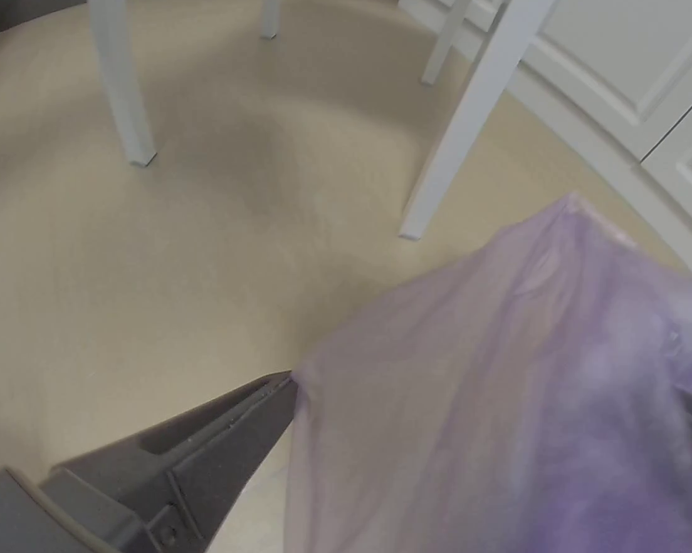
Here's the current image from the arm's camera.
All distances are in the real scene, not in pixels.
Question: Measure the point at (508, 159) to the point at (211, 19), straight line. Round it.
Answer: ~66 centimetres

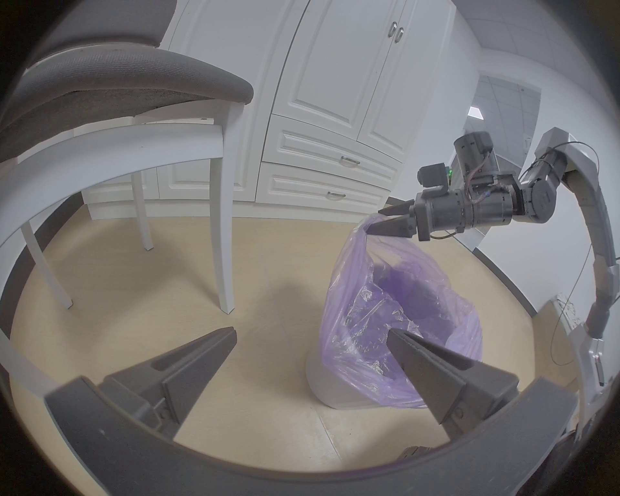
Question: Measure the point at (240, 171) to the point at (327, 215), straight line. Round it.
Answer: ~50 centimetres

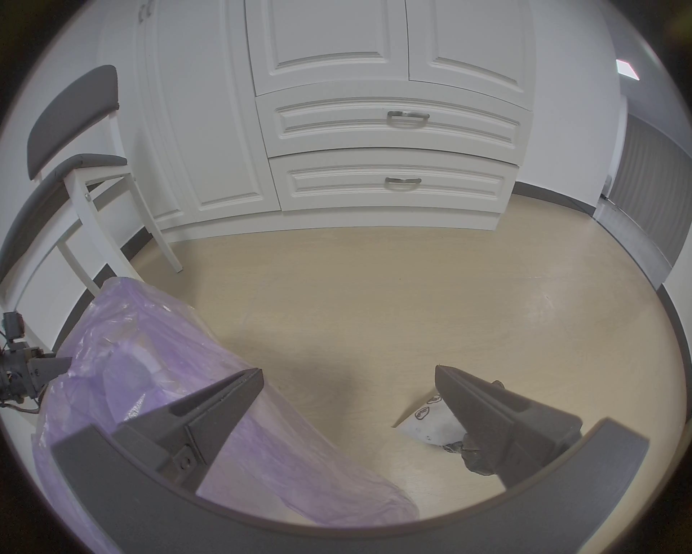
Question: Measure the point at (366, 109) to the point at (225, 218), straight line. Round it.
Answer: ~61 centimetres

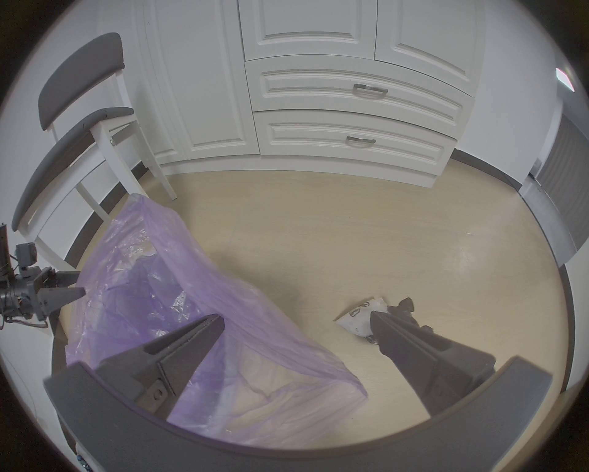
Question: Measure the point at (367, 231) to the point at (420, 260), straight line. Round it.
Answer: ~19 centimetres

